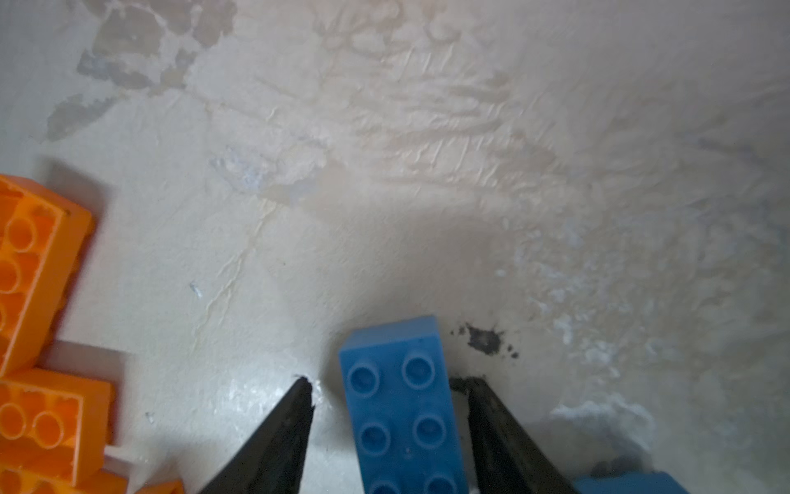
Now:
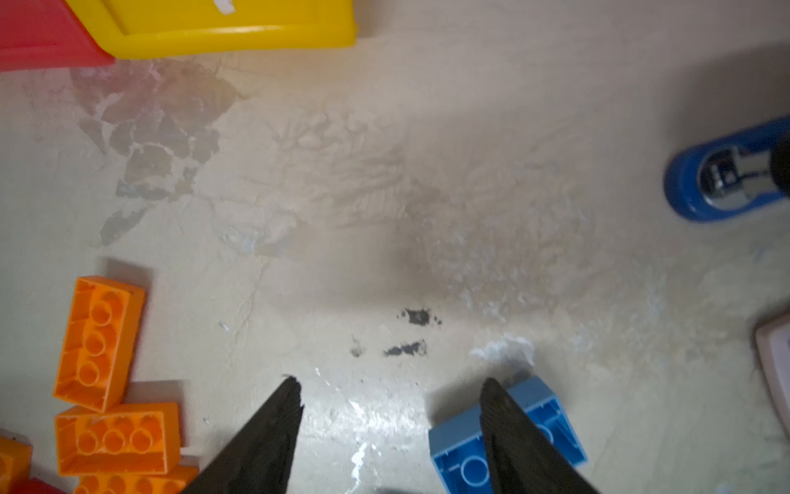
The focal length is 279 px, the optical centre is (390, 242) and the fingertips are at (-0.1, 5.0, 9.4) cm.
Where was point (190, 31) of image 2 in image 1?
out of view
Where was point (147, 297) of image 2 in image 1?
[96, 226]
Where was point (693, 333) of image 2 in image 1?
out of view
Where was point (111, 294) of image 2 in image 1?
[41, 210]
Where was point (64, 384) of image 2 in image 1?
out of view
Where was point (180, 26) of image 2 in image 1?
out of view
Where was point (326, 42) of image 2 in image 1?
out of view
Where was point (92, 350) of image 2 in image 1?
[3, 284]
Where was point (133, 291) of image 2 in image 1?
[71, 211]
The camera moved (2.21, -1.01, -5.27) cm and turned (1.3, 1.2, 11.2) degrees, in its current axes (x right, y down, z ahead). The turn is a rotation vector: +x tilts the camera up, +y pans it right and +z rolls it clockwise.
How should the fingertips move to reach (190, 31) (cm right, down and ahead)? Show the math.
Same point in image 1: out of view, so can't triangulate
Estimated depth ≈ 12.5 cm
Right of the camera ≈ -9.0 cm
Down from the camera ≈ -8.9 cm
From the fingertips = (right, down, depth) - fingertips = (-9.0, -8.9, 12.5) - (-0.1, 5.0, 9.4) = (-8.9, -13.9, 3.1) cm
Between the fingers? no
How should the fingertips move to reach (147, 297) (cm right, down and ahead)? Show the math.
Same point in image 1: (96, 226)
Lens distortion: small
Without the rotation = (96, 226) rotated by (-1.3, -1.2, -11.2) degrees = (86, 291)
Disparity in x = 86 - 147 = -61 px
Pixels from centre = 86 - 390 = -304 px
Depth = (focal length · move right - pixels from centre · move ahead) / disparity = (279 · 2.21 - (-304) · (-5.27)) / (-61) = (616.59 - 1602.08) / (-61) = -985.49 / (-61) = 16.2 cm
Right of the camera ≈ -14.2 cm
Down from the camera ≈ 3.0 cm
From the fingertips = (right, down, depth) - fingertips = (-14.2, 3.0, 16.2) - (-0.1, 5.0, 9.4) = (-14.1, -2.0, 6.8) cm
Between the fingers? no
